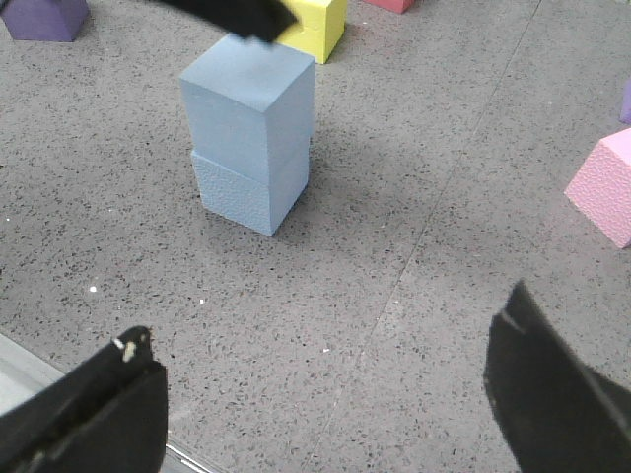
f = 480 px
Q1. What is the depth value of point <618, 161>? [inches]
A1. 13 inches

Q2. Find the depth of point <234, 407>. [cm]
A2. 29 centimetres

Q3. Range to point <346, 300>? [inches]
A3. 13 inches

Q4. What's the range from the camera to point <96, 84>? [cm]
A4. 45 centimetres

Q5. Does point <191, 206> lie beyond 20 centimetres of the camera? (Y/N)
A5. Y

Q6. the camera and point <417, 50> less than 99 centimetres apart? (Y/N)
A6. Y

